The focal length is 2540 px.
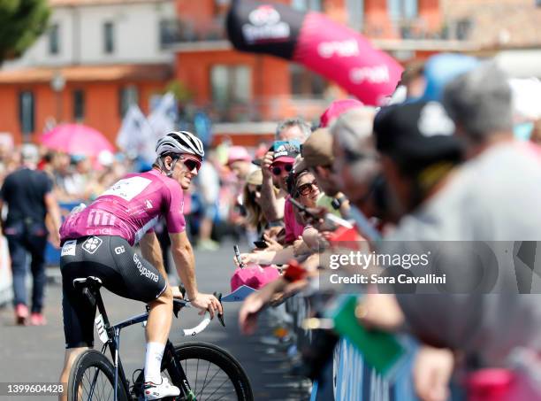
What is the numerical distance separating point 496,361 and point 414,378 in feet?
0.96

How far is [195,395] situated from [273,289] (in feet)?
17.0

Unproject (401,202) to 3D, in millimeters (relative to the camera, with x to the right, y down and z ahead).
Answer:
(358, 5, 6930)

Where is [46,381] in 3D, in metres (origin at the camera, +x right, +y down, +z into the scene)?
(-1.63, 1.32, 18.52)

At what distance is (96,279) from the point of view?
13.1 metres

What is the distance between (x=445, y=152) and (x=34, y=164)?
75.6 feet

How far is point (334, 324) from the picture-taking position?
7176 millimetres

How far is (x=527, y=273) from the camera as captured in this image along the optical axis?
6.84 meters

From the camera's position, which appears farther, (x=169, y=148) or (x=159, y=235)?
(x=159, y=235)

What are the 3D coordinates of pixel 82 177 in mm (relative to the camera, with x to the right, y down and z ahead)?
(-3590, -439, 48625)

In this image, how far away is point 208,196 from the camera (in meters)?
54.0

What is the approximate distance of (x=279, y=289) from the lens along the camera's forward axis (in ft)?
27.7

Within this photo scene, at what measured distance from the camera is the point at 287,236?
16109 millimetres

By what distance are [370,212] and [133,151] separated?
49852mm

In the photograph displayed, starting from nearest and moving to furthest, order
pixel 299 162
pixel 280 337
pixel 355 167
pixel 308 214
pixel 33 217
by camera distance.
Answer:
pixel 355 167
pixel 308 214
pixel 299 162
pixel 280 337
pixel 33 217

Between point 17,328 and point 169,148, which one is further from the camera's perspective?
point 17,328

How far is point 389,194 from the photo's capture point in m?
7.60

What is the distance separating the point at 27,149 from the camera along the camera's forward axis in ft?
94.0

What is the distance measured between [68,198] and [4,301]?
35.5 ft

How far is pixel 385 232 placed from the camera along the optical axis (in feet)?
26.7

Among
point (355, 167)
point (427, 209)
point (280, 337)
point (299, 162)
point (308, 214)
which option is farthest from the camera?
point (280, 337)

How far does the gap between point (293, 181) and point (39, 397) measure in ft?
10.8
